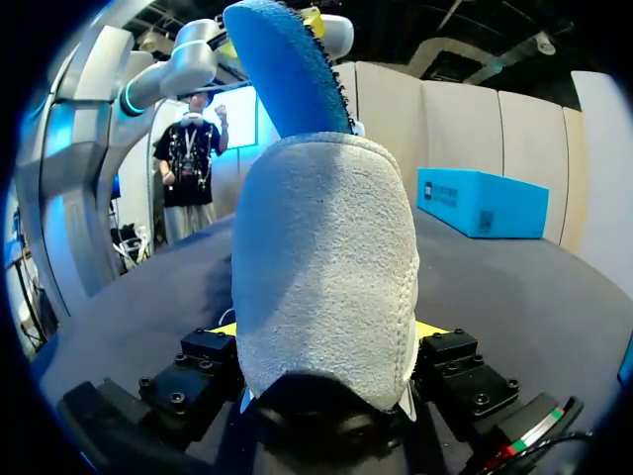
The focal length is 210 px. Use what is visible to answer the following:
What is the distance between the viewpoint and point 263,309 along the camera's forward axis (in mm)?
65

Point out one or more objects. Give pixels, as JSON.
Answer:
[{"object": "insole", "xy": [287, 69]}]

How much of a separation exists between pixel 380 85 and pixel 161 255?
6.170 ft

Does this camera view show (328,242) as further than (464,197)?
No

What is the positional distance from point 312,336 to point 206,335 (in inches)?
2.27

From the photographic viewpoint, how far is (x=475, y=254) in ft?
0.950

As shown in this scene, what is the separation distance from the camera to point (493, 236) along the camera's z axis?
14.12 inches

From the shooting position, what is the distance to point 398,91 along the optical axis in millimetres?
1412

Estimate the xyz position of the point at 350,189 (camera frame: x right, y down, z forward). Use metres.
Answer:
(0.007, -0.018, 0.069)

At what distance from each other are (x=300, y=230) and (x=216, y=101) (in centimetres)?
233.8

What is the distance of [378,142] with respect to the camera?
152.7cm

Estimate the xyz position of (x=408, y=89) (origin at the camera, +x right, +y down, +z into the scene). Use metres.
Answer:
(0.726, -1.418, 1.431)

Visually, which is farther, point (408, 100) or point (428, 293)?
point (408, 100)

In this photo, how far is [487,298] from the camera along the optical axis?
17.9cm

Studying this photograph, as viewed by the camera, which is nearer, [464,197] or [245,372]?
[245,372]

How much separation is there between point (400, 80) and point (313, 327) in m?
2.097

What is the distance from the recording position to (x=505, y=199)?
32.8 centimetres

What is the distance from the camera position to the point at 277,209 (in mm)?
69
